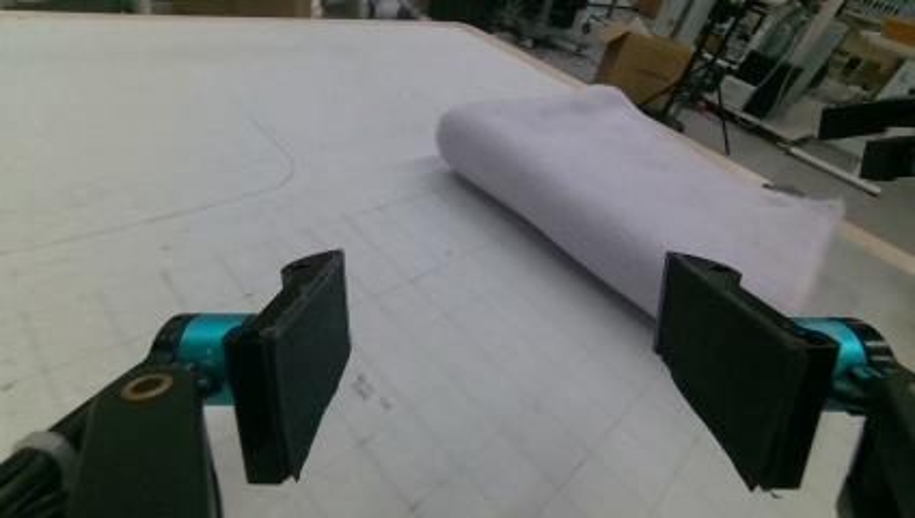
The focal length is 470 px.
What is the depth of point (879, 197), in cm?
251.2
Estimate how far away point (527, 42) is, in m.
3.250
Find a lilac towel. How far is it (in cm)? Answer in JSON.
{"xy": [618, 191], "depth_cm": 23.0}
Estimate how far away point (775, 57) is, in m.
2.809
